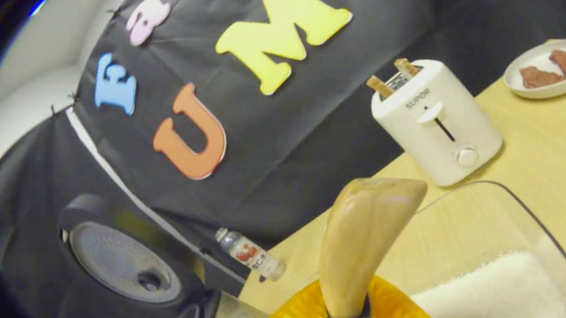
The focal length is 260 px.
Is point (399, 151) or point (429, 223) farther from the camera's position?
point (399, 151)

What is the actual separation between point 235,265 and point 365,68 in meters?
0.920

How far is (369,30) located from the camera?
1.816 ft

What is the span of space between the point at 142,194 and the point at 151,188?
72mm

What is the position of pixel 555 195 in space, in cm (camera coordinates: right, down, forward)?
(26.3, 3.6, 13.1)

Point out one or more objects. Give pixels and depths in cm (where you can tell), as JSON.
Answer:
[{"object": "small bottle", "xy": [250, 254], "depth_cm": 54.7}, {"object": "white toaster", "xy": [436, 122], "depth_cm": 25.2}, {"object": "wooden spoon", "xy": [361, 234], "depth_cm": 8.1}, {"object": "glass dish", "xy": [545, 257]}]

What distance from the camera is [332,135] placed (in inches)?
27.58

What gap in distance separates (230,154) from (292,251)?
394 millimetres

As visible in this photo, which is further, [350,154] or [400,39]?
[350,154]

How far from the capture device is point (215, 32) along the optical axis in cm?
71.4

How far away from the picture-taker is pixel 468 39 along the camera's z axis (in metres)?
0.444

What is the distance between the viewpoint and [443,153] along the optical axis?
268 mm

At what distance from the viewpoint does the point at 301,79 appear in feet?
2.247

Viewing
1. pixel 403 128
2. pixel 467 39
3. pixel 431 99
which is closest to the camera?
pixel 431 99

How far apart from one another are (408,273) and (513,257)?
0.134 m

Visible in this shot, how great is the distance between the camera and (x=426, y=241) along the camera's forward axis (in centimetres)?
26.3

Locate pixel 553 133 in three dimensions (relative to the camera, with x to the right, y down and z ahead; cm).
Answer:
(34.0, -5.1, 17.6)

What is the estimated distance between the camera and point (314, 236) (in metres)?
0.586
